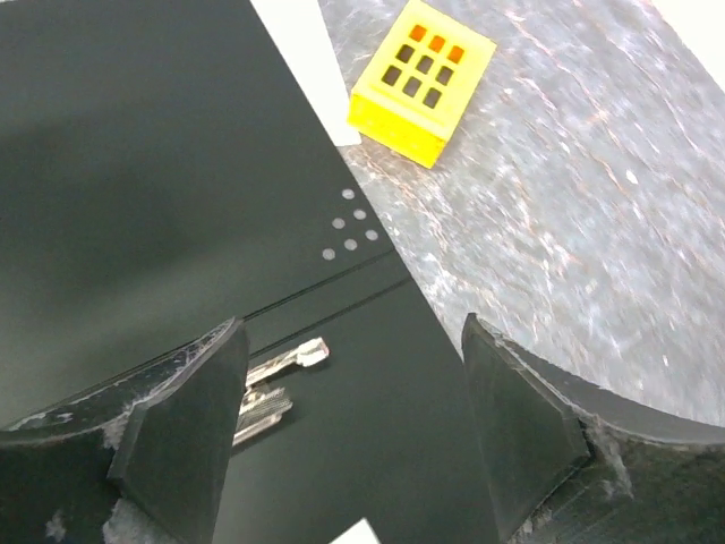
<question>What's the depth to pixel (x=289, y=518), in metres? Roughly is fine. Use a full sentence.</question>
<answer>The camera is separated from pixel (x=289, y=518) by 0.23m.</answer>
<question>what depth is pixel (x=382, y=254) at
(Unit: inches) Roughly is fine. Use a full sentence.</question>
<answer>The distance from the camera to pixel (x=382, y=254) is 12in.</answer>
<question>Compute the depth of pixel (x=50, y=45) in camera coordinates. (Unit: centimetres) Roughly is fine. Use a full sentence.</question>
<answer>Pixel (x=50, y=45) sits 29cm from the camera.</answer>
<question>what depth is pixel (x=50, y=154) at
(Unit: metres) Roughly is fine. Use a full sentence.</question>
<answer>Pixel (x=50, y=154) appears at a camera distance of 0.27m.</answer>
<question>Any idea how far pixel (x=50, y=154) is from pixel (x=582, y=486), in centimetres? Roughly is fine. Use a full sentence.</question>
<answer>The distance separating pixel (x=50, y=154) and pixel (x=582, y=486) is roughly 30cm.</answer>
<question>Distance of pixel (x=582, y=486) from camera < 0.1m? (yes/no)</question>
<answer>yes</answer>
